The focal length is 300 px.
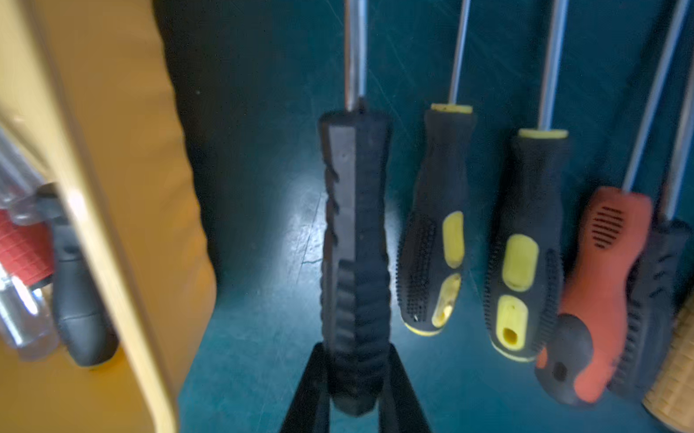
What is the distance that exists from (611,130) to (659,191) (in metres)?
0.03

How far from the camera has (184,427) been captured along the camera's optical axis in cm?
19.5

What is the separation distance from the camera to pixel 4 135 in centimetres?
11.7

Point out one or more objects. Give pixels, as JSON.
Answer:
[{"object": "black screwdriver", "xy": [355, 229]}]

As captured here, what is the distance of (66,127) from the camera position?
0.193 ft

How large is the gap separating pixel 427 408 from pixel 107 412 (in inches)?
5.97

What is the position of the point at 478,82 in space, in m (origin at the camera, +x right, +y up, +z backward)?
(0.048, 0.046, -0.108)

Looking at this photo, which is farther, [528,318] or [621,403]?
[621,403]

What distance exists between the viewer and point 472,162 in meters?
0.12

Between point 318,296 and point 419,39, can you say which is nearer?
point 419,39

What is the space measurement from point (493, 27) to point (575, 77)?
3.4cm

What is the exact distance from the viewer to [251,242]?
142 millimetres

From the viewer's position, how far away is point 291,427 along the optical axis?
0.06 metres

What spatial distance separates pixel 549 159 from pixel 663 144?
0.05m

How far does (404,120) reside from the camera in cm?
11.5

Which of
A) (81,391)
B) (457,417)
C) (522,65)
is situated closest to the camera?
(522,65)

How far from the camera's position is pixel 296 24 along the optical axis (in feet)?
0.35

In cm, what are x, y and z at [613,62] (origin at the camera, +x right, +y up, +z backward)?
(9.1, 5.0, -10.1)
